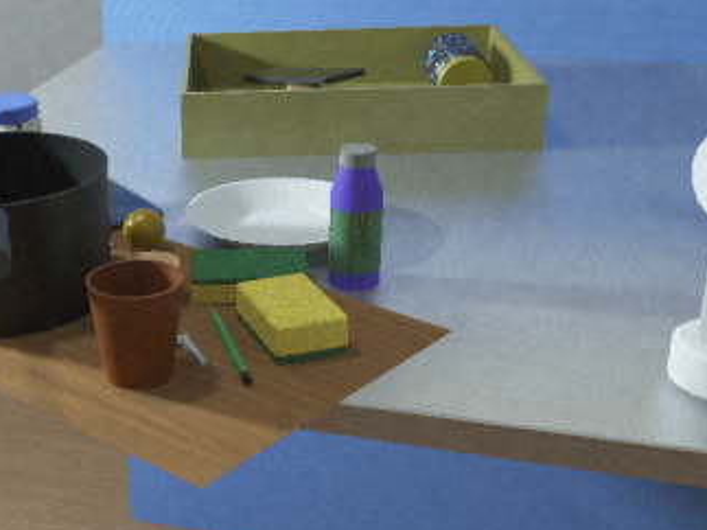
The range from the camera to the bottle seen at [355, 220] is 1.06 meters.
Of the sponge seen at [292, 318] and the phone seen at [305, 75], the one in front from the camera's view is the sponge.
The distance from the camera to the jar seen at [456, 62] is 1.54 meters.
